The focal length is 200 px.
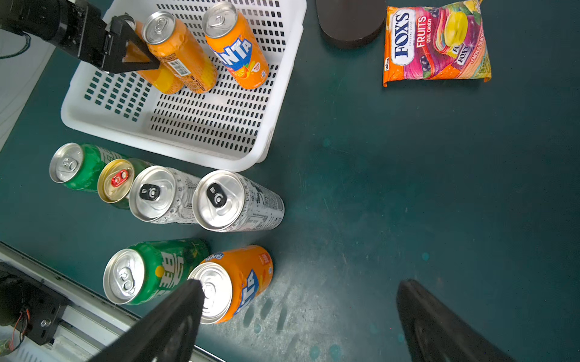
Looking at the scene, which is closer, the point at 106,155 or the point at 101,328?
the point at 106,155

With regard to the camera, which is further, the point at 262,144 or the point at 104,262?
the point at 104,262

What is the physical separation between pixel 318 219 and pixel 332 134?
13.6 cm

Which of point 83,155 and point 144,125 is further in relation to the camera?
point 144,125

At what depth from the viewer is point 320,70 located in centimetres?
38.1

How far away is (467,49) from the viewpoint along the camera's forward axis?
306 mm

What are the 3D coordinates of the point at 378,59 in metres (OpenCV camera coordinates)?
(0.150, -0.198, 0.366)

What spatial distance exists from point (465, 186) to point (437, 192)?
3.8 centimetres

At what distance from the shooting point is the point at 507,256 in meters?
0.27

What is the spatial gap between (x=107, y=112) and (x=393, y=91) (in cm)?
50.1

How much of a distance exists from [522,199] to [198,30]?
0.59 m

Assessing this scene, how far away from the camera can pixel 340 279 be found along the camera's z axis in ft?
0.97

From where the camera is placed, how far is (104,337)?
0.33 m

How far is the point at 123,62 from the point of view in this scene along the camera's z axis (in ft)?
0.95

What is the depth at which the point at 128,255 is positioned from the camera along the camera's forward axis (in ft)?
0.77

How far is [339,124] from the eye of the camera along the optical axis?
1.150ft

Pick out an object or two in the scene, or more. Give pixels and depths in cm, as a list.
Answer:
- Fanta can (238, 50): 29.8 cm

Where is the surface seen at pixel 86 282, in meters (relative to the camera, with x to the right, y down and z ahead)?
(-0.378, 0.178, 0.367)
